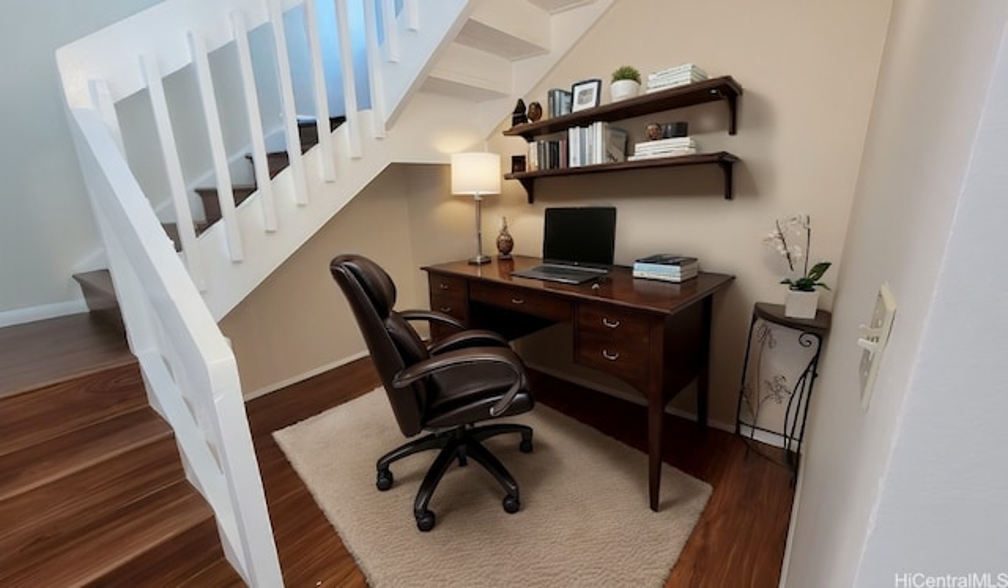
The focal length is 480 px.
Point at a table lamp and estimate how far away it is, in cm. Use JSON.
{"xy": [476, 185], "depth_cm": 247.6}
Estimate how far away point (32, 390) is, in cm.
140.3
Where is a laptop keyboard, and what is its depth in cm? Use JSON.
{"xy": [561, 273], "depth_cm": 212.0}
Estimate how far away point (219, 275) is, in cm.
180.9
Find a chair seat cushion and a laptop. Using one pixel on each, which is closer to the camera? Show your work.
Chair seat cushion: at (471, 396), depth ~ 172.3 cm
Laptop: at (575, 245), depth ~ 221.6 cm
Comparison: 172.3 < 221.6
Answer: chair seat cushion
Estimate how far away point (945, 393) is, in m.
0.610
